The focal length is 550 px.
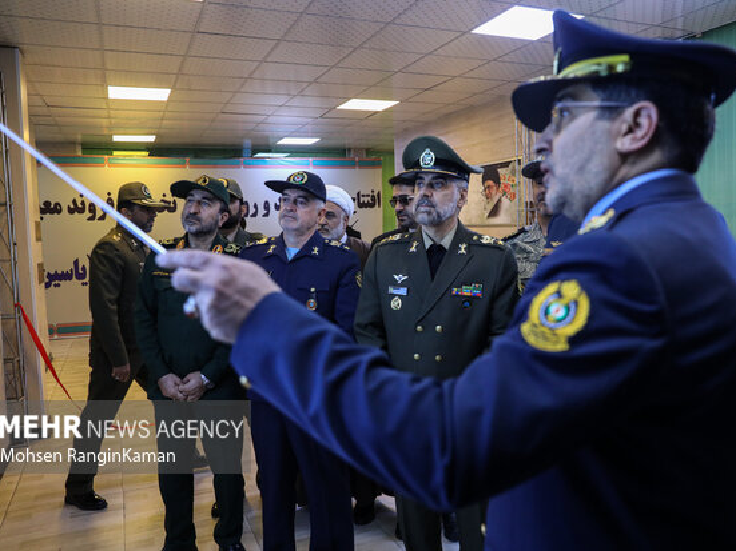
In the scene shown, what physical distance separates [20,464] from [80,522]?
1.10 metres

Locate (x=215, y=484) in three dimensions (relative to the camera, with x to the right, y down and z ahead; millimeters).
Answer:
(-696, 959, 2497)

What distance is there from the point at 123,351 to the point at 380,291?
1627 millimetres

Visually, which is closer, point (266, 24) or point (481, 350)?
point (481, 350)

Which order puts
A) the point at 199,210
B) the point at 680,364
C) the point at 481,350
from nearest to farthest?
the point at 680,364 < the point at 481,350 < the point at 199,210

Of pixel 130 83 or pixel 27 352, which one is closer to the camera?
pixel 27 352

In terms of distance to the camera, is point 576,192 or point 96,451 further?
point 96,451

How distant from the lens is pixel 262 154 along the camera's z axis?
1137 centimetres

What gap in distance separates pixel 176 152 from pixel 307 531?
947 cm

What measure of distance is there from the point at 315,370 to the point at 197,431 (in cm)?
217

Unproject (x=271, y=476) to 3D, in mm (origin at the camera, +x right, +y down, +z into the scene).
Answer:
(-401, 841, 2276)

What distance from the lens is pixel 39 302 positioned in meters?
4.33

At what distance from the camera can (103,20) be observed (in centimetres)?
402

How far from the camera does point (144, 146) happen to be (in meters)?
10.2

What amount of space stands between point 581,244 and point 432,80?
5.77m

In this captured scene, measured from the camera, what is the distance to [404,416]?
53 centimetres

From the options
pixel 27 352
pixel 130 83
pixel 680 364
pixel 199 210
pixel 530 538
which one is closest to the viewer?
pixel 680 364

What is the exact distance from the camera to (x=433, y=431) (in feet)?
1.73

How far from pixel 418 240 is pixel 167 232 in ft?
27.0

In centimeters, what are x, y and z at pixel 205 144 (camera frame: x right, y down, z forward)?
(-304, -244, 1019)

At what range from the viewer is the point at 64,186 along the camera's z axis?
29.1 feet

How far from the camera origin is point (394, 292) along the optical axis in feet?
7.18

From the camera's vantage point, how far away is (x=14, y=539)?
2653mm
